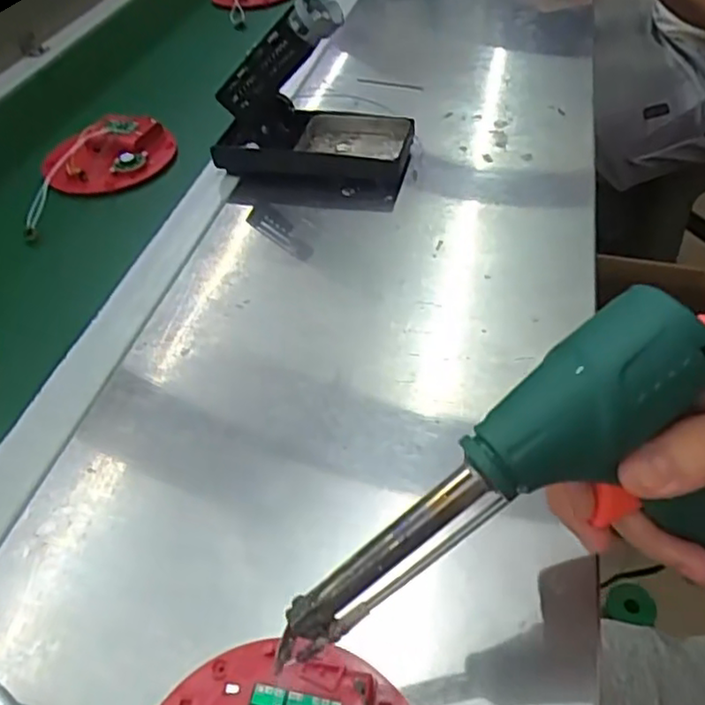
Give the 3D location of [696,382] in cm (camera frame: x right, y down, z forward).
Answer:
(11.3, 1.0, 21.4)

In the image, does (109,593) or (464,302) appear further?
(464,302)

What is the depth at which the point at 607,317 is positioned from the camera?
0.745 feet

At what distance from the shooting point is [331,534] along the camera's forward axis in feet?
1.104

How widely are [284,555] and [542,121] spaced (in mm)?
497

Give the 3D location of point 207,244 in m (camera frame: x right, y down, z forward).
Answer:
(-0.118, -0.088, 0.529)

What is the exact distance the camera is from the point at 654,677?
1.255 ft

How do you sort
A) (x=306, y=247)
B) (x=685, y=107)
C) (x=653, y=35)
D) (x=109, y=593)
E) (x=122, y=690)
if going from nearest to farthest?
(x=122, y=690) < (x=109, y=593) < (x=306, y=247) < (x=685, y=107) < (x=653, y=35)

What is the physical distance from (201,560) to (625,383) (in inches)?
8.88

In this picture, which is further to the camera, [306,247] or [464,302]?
[306,247]

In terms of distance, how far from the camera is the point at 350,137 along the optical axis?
614 mm

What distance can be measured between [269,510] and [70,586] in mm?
104

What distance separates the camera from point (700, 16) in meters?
0.967

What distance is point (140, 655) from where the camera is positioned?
0.298 m

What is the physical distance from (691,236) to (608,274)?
1.803 ft

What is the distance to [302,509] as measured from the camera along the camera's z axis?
348 millimetres

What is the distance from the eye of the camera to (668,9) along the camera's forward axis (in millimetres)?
1073

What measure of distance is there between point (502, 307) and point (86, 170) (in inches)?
17.24

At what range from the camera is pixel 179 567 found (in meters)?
0.329

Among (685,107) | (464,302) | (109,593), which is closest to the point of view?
(109,593)

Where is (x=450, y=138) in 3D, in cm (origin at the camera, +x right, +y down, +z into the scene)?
(9.7, -21.3, 65.1)

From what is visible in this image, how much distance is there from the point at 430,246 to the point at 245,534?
0.262 m
